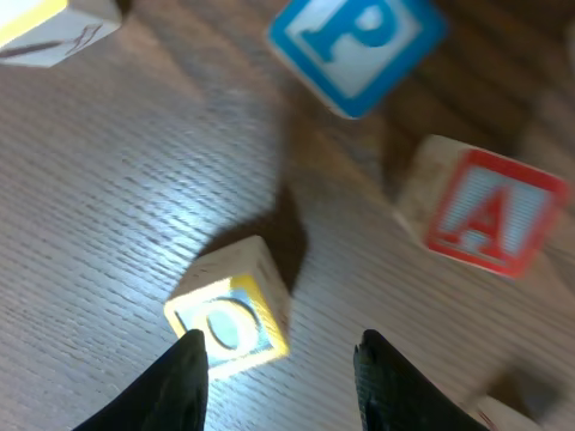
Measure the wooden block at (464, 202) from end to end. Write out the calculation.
Real size ≈ 4.0 cm
Edge pixels: (406, 181), (545, 231)
Apparent size = sqrt((545 - 406)^2 + (231 - 181)^2) = 148 px
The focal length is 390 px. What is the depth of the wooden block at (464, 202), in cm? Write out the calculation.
Depth = focal length * real size / apparent size = 390 * 4.0 / 148 = 10.5 cm
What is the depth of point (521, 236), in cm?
10.2
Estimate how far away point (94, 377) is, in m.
0.161
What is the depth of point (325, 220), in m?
0.135
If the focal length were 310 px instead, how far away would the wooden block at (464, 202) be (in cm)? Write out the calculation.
Depth = focal length * real size / apparent size = 310 * 4.0 / 148 = 8.4 cm
